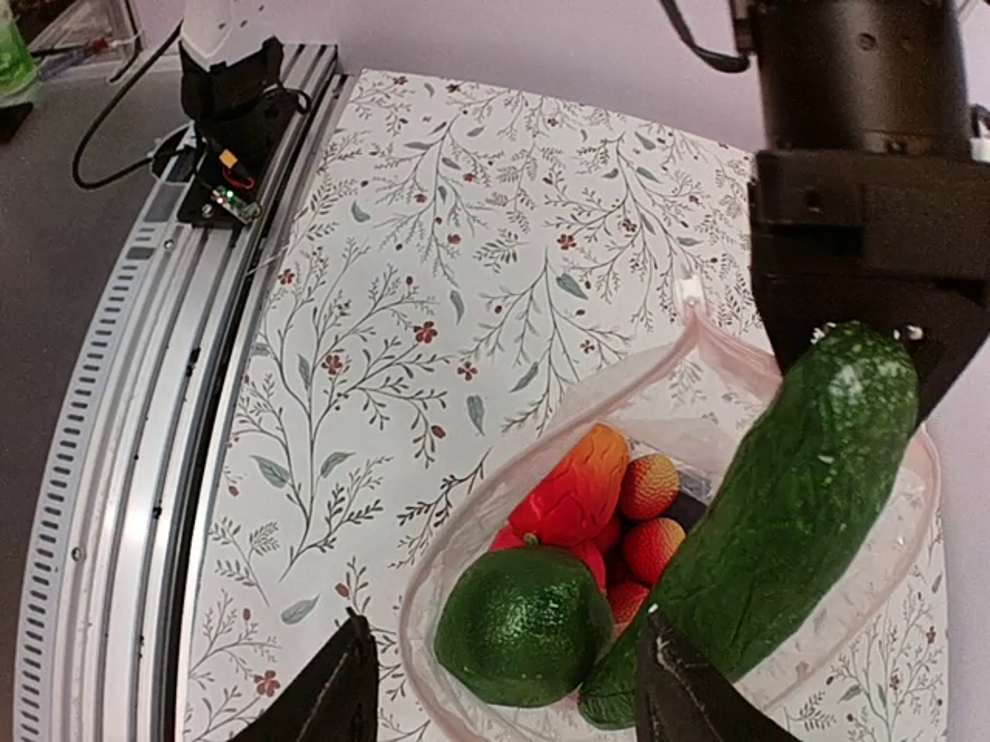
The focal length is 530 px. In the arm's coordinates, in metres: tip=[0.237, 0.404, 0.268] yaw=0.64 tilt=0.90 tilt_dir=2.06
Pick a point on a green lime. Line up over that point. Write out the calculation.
Green lime: at (525, 623)
Going straight down, the gripper lands at: (457, 622)
Offset right in the picture ≈ 0.021 m
Offset up in the picture ≈ -0.001 m
Picture right, in the arm's axes = (cos(yaw), sin(yaw)) = (cos(0.64), sin(0.64)) = (0.802, 0.597)
Picture up, in the arm's axes = (-sin(yaw), cos(yaw)) = (-0.597, 0.802)
Move = offset right · picture right + offset up · picture up = 0.021 · (0.802, 0.597) + (-0.001) · (-0.597, 0.802) = (0.017, 0.012) m
New position = tip + move = (0.237, 0.404) + (0.017, 0.012) = (0.254, 0.416) m
Length of the move = √(0.017² + 0.012²) = 0.021 m
Lined up before the move (within 0.02 m)? 0.021 ≥ 0.02, so no
